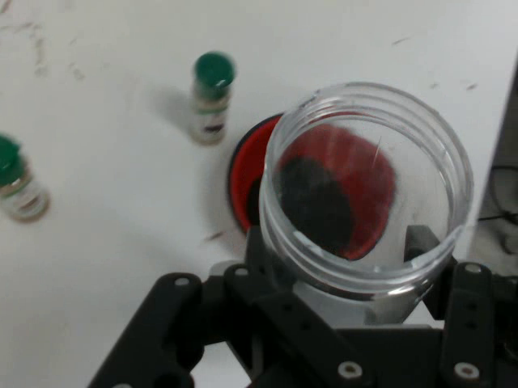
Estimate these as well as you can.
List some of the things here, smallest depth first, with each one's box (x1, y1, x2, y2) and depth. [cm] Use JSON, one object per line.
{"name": "green-capped glass bottle", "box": [0, 135, 49, 221], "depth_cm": 40.9}
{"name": "green-capped glass bottle", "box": [191, 52, 236, 143], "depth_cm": 42.1}

